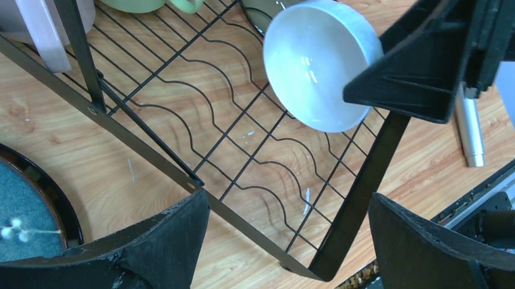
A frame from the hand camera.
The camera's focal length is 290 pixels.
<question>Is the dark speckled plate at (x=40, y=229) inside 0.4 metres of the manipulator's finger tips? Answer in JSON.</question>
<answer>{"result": true}</answer>
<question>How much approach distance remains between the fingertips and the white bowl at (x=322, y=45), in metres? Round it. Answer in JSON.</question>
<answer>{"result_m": 0.16}</answer>
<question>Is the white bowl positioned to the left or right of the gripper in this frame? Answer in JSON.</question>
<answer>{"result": "right"}</answer>
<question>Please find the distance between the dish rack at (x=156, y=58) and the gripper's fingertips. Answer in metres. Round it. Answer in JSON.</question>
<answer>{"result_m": 0.25}</answer>
